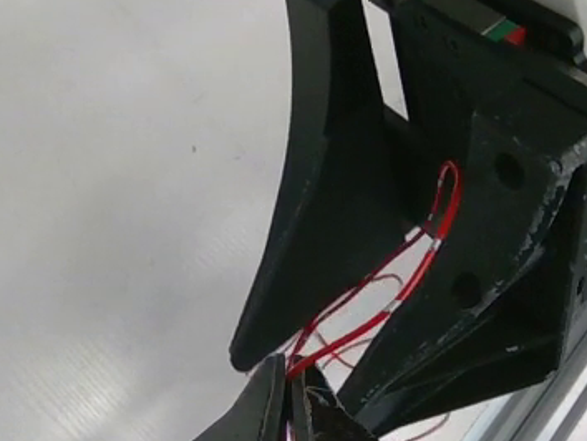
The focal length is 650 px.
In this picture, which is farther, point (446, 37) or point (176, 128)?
point (176, 128)

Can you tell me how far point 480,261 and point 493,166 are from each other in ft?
0.08

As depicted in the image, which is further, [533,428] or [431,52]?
[533,428]

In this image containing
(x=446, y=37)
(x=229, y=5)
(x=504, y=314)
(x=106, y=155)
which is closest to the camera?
(x=446, y=37)

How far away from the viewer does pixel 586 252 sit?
150mm

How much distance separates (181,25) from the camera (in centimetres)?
42.4

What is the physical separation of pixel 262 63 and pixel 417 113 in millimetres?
267

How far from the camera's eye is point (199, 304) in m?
0.36

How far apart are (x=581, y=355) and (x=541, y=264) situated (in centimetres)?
34.0

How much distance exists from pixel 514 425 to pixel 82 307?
0.937 feet

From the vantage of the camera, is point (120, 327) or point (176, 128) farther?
point (176, 128)

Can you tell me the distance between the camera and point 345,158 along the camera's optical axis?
0.19 metres

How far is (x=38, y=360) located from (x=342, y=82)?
9.38 inches

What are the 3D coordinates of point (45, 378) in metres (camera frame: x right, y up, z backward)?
(-0.130, -0.082, -0.323)

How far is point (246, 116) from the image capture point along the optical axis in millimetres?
418

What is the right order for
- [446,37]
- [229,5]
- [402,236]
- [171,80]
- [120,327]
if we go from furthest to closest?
[229,5] → [171,80] → [120,327] → [402,236] → [446,37]

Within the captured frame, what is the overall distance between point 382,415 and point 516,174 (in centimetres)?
7.8

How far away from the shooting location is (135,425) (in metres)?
0.33

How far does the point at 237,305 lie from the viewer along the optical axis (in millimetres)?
373

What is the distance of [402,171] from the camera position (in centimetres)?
20.0

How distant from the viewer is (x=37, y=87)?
37.6cm

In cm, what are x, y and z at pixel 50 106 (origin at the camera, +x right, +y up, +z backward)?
(-14.1, 6.4, -37.4)

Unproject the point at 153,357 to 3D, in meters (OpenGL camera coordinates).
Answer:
(-0.079, -0.075, -0.346)
